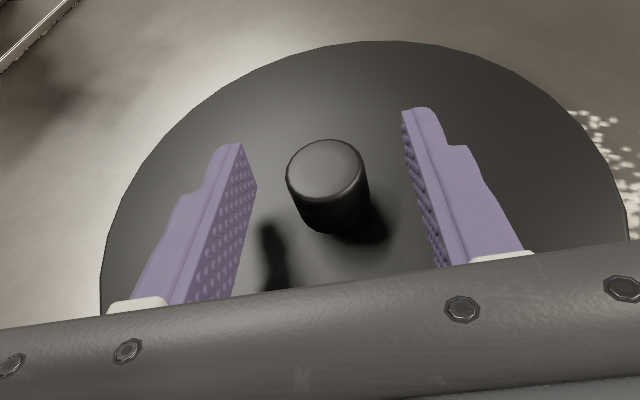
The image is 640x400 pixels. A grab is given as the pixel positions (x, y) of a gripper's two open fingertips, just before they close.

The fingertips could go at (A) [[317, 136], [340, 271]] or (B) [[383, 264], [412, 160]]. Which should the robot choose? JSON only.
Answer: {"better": "A", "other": "slips"}

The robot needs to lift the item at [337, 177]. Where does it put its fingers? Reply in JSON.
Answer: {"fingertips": [[269, 216], [398, 174]]}

